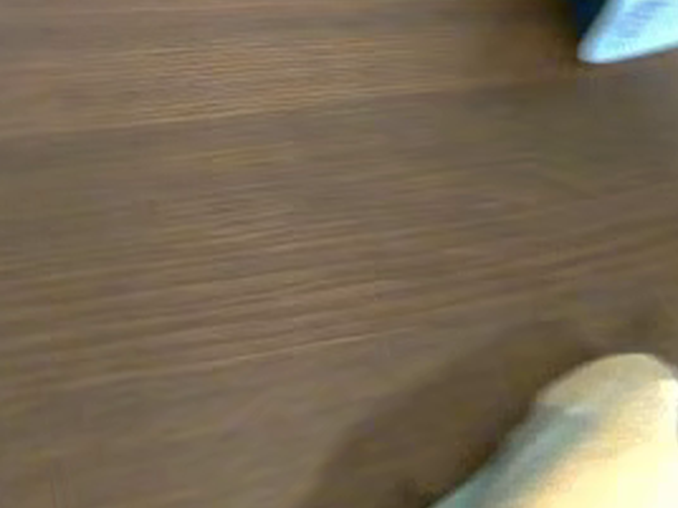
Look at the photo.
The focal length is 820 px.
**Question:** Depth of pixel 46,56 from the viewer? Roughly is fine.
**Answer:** About 345 mm.

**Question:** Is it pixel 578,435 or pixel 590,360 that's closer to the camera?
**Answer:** Pixel 578,435, it seems.

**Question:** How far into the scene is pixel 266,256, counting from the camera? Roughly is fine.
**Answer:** Pixel 266,256 sits about 344 mm away.

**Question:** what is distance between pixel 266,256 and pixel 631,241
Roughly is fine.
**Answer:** The distance is about 177 mm.

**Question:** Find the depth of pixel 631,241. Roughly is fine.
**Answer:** The depth is 392 mm.

